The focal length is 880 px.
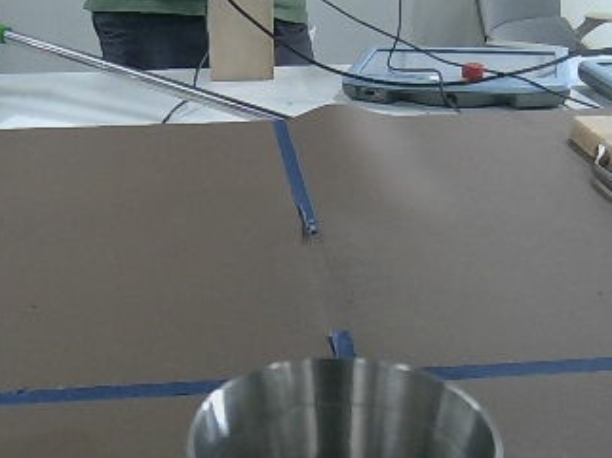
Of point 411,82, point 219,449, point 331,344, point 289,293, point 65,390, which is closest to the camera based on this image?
point 219,449

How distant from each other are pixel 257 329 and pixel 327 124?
0.336m

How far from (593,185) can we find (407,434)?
18.60 inches

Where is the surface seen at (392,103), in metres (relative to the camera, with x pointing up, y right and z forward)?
(0.166, 0.115, 1.202)

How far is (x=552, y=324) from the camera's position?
16.18 inches

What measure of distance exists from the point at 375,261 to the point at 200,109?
2.387 ft

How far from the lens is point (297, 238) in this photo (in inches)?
19.94

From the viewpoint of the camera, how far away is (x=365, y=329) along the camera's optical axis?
40.6 centimetres

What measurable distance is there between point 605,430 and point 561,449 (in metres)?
0.023

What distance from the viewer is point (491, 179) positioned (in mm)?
597

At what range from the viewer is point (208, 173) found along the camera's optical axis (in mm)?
609

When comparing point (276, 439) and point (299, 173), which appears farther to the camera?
point (299, 173)

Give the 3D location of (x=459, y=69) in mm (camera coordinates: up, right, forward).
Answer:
(214, 206, 1219)

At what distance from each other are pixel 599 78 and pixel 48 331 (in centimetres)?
98.4

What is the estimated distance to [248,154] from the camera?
648 mm

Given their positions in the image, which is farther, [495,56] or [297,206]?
[495,56]

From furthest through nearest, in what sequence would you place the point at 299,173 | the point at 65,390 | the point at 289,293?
the point at 299,173
the point at 289,293
the point at 65,390

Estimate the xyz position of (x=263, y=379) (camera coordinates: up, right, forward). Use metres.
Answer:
(-0.026, -0.007, 0.150)

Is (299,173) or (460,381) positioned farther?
(299,173)

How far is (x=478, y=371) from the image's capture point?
1.222ft

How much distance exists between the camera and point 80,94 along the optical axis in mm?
1251

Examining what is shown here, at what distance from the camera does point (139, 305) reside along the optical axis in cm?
43.0

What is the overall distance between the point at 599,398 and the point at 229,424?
0.248 metres
